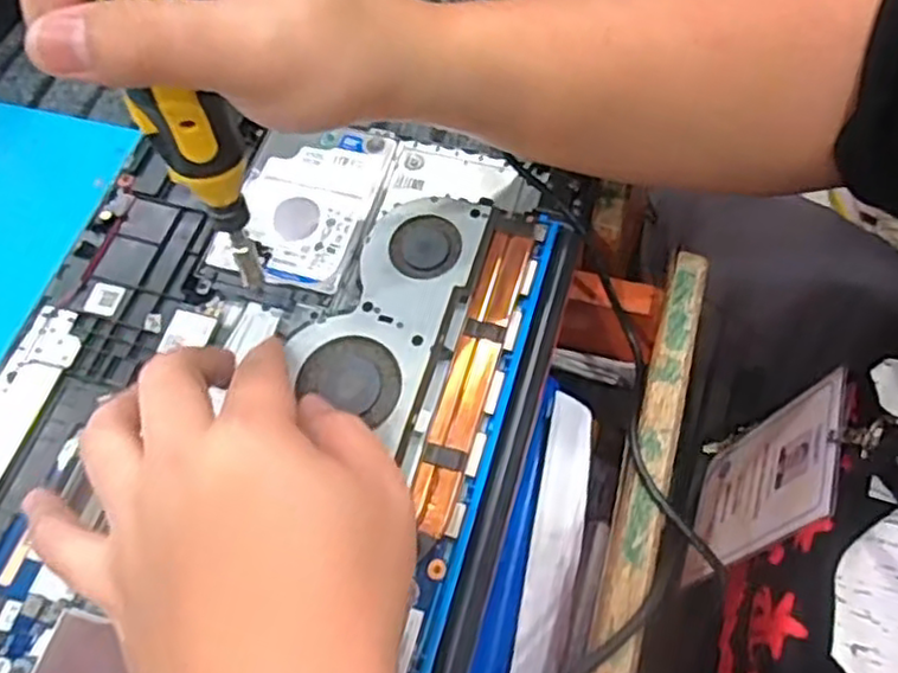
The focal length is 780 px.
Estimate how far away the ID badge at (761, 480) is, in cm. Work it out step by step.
Opposite edges: (693, 528), (845, 424)
True size ≈ 10.1 cm
Size in the image = sqrt((845 - 693)^2 + (528 - 424)^2) = 184 px
Distance from the camera = focal length * true size / size in the image = 780 * 10.1 / 184 = 42.8 cm
